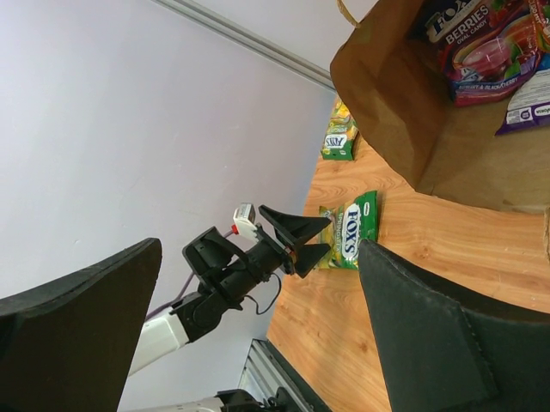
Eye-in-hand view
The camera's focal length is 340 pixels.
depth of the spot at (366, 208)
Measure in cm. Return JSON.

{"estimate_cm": 57.4}

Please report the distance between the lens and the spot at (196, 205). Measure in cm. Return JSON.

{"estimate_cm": 81.1}

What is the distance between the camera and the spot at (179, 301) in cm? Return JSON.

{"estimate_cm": 53.2}

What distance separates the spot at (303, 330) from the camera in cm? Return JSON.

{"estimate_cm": 67.0}

